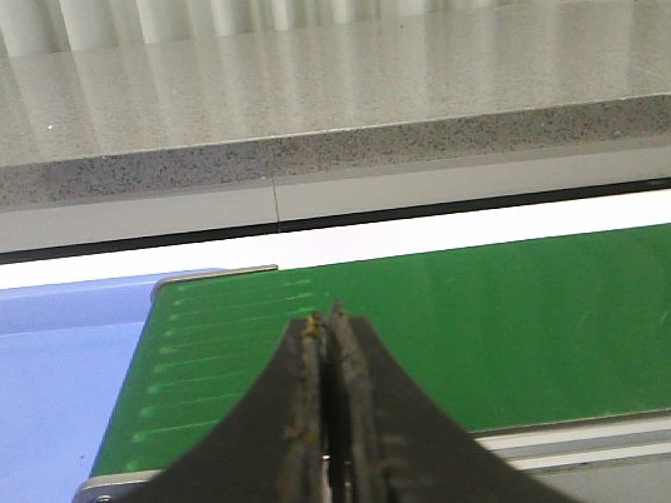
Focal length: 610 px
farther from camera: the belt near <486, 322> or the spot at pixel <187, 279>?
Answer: The spot at pixel <187, 279>.
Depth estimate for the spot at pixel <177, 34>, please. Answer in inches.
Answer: Roughly 39.9 in.
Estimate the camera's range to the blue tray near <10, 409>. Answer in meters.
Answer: Roughly 0.394 m.
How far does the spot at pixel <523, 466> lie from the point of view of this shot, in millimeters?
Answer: Roughly 261 mm.
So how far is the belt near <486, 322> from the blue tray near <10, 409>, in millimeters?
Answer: Roughly 299 mm.
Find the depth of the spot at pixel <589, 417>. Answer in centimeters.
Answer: Roughly 25.9 cm.
